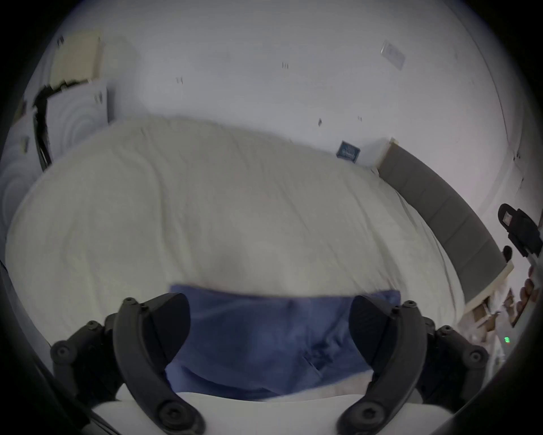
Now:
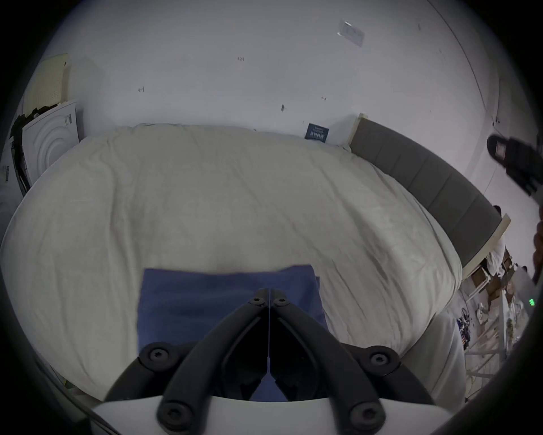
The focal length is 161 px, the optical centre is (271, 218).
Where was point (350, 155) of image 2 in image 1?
[378, 180]
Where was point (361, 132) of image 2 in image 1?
[391, 157]
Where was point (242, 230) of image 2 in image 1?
[295, 257]
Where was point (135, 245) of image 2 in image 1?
[192, 262]
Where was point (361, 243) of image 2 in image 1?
[385, 276]
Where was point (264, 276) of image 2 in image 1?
[314, 302]
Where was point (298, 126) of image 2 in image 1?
[331, 142]
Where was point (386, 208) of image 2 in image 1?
[407, 242]
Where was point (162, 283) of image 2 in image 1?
[227, 305]
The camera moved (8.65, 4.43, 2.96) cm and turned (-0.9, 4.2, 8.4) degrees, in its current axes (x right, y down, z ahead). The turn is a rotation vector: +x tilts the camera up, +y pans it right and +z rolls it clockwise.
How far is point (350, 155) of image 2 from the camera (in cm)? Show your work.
Same point in image 1: (378, 180)
Lens distortion: too large to triangulate
Depth by eye ≈ 93.5 cm
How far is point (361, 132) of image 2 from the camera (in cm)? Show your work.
Same point in image 1: (391, 157)
Lens distortion: too large to triangulate
Depth by eye ≈ 94.7 cm
